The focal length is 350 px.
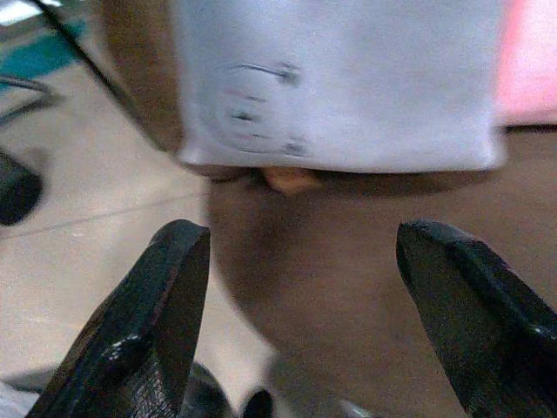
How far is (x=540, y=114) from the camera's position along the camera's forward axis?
266 mm

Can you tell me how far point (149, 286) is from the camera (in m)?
0.07

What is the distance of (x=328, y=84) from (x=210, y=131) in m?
0.10

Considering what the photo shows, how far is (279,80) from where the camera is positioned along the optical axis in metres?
0.26

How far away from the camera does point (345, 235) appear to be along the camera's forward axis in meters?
0.34

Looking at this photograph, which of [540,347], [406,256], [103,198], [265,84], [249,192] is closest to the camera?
[540,347]

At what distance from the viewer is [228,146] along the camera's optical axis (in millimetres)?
302

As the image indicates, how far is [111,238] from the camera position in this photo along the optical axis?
34.62 inches

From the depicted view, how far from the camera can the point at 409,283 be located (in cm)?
10.2

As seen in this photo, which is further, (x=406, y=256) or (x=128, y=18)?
(x=128, y=18)

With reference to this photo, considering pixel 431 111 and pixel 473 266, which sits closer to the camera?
pixel 473 266

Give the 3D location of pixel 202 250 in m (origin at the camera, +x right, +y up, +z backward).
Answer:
(-0.019, -0.012, -0.090)

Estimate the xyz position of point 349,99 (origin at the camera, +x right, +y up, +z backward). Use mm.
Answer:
(54, 78, -265)

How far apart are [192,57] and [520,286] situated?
260mm

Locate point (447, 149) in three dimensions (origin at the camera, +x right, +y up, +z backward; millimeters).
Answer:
(136, 44, -283)

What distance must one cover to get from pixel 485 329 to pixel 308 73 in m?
0.22

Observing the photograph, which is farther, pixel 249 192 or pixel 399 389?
pixel 249 192

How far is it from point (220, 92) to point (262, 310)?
0.21 metres

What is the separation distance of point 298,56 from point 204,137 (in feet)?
0.34

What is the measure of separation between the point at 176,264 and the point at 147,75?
10.34 inches

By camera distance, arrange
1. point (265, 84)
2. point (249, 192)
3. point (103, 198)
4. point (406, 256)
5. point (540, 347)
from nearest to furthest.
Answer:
1. point (540, 347)
2. point (406, 256)
3. point (265, 84)
4. point (249, 192)
5. point (103, 198)

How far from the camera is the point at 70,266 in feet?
2.85

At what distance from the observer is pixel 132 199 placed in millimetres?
925
